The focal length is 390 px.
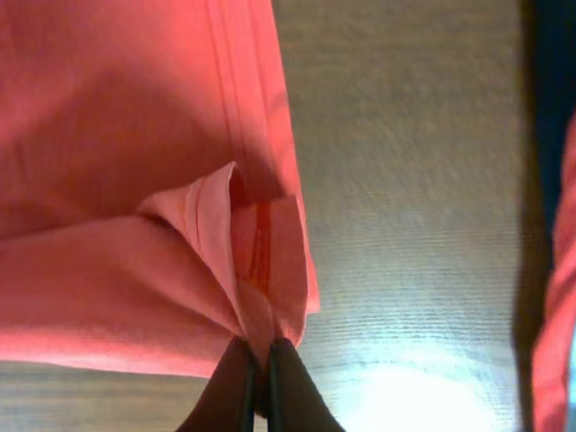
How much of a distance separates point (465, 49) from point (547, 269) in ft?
0.41

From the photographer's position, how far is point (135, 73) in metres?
0.18

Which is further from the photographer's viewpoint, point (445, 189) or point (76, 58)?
point (445, 189)

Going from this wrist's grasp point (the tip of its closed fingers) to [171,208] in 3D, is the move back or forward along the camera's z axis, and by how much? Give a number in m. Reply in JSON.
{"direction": "forward", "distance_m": 0.097}

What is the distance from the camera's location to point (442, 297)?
215 millimetres

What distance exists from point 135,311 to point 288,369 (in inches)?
5.78

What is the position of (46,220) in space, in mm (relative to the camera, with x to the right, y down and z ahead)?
(-125, 2, 191)

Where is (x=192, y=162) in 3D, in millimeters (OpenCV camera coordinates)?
(-49, -27, 195)

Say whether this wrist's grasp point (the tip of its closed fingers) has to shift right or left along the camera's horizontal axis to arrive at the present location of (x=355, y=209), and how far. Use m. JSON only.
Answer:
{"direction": "right", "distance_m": 0.042}

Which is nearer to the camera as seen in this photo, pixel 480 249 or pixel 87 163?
pixel 87 163

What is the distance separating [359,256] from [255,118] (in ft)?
0.29

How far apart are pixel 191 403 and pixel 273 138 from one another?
0.15 m

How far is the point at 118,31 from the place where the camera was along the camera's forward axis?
0.591 feet

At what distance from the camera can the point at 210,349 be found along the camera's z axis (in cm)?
20.3

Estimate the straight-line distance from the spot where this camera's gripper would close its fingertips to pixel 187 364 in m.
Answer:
0.13

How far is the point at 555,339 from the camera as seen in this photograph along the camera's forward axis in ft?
0.67

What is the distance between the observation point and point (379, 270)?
210 millimetres

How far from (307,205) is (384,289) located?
0.06m

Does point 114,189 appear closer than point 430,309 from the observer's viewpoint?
Yes

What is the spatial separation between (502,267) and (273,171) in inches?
5.26

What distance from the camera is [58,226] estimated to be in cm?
19.2

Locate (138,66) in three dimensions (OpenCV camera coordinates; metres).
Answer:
(-0.073, -0.073, 0.184)

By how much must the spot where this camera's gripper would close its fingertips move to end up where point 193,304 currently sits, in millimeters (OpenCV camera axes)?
(-42, 11, 104)

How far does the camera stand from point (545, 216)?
0.21 m

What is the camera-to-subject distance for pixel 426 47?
0.645 ft
